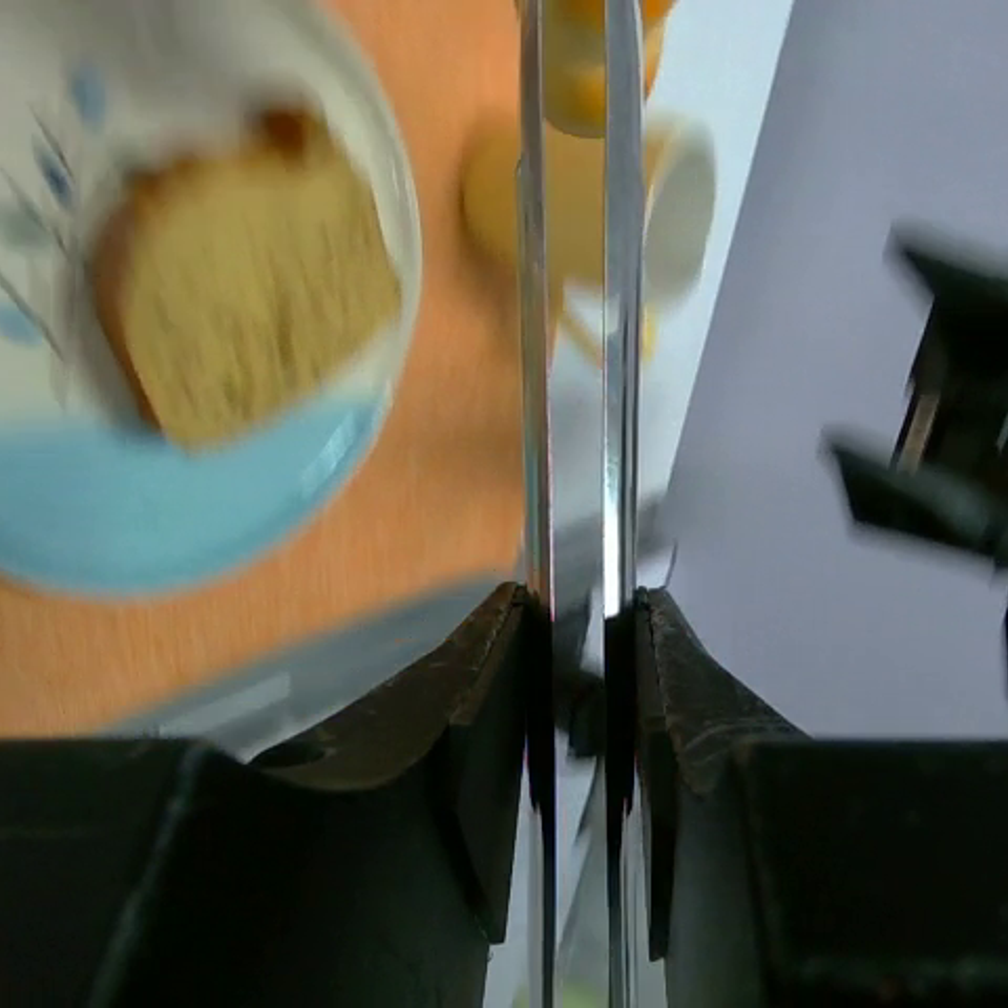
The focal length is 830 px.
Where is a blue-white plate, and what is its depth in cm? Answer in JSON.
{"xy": [76, 89], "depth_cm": 22.2}
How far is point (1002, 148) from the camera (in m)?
0.691
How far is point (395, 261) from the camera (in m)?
0.353
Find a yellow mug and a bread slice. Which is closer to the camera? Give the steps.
Yellow mug: pixel (679, 148), depth ≈ 37.0 cm
Bread slice: pixel (244, 278), depth ≈ 26.2 cm
Compare the depths: 26.2 < 37.0
Closer: bread slice
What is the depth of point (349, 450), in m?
0.368
